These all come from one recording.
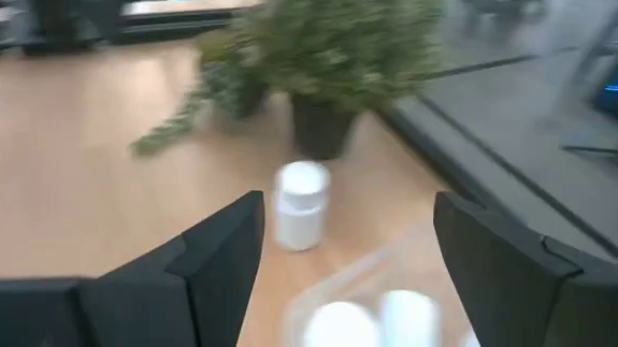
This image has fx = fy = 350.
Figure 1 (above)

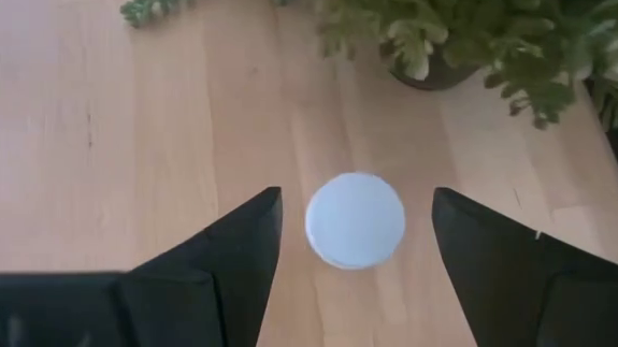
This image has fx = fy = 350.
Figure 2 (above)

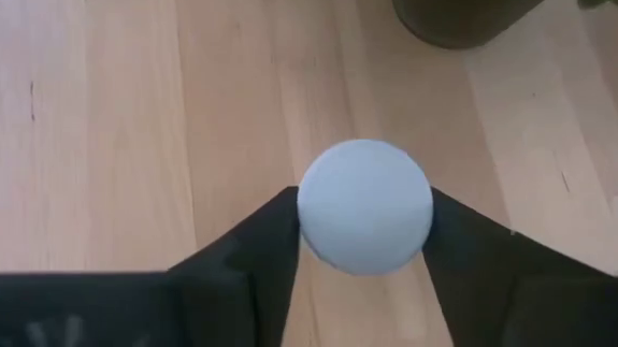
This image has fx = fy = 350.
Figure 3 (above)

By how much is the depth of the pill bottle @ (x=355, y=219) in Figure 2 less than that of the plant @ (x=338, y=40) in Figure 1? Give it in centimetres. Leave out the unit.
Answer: 12.5
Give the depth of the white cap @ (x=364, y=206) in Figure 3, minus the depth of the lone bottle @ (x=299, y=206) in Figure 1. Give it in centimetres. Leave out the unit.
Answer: -17.5
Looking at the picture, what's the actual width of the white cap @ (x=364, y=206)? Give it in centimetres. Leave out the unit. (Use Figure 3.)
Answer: 3.5
